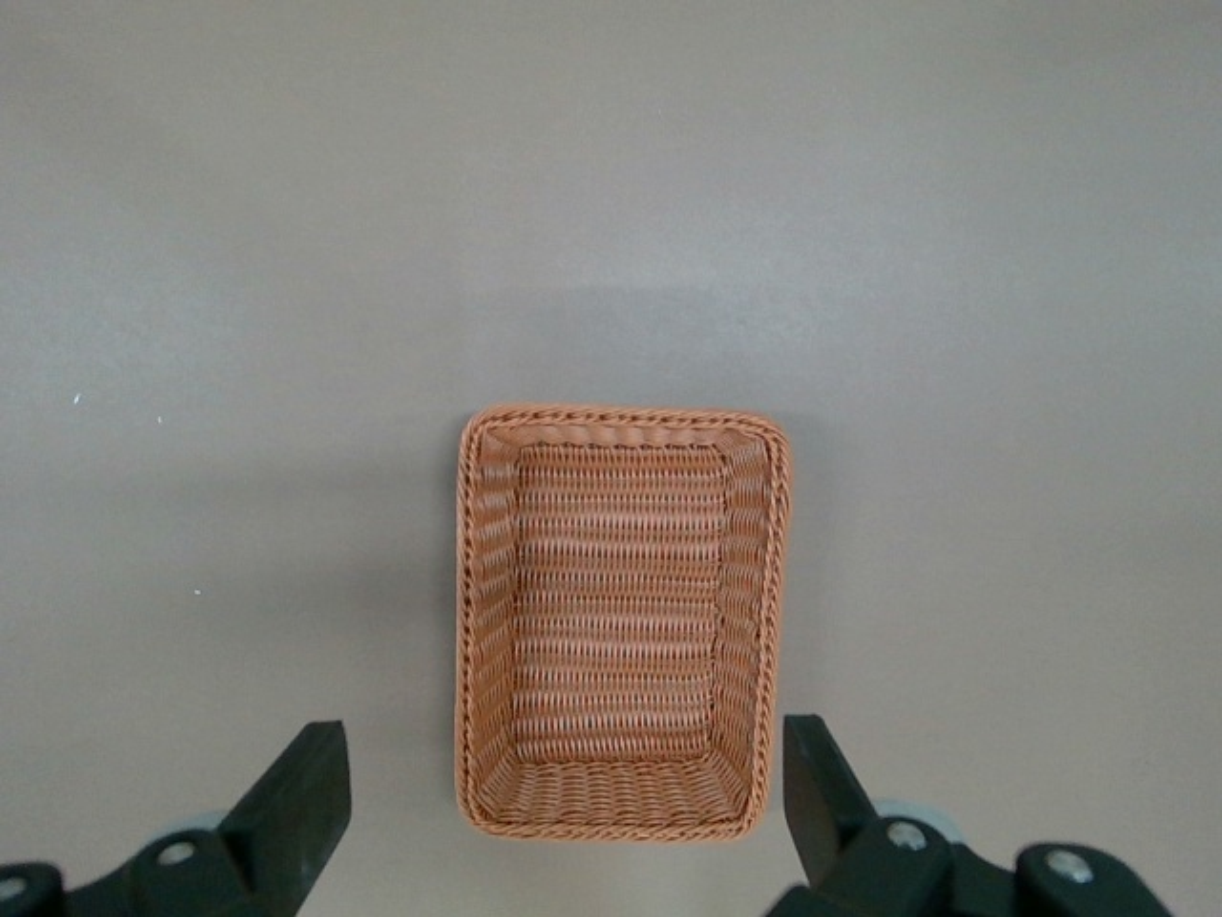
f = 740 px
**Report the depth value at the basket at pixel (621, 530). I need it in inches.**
23.8 inches.

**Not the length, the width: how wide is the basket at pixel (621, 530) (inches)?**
9.5 inches.

